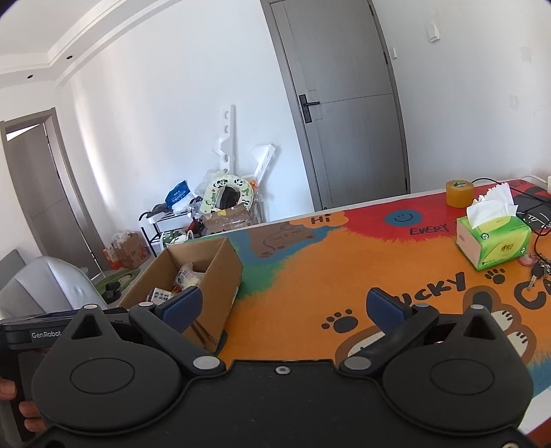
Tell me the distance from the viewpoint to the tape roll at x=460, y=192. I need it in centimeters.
Approximately 52.1 centimeters
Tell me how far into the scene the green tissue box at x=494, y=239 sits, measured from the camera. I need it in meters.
Approximately 0.309 meters
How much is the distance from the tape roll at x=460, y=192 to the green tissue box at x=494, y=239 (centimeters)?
Approximately 25.6 centimeters
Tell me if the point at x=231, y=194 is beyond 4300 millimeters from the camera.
No
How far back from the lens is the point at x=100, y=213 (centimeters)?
Approximately 235.7 centimeters
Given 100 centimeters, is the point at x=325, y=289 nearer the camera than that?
Yes
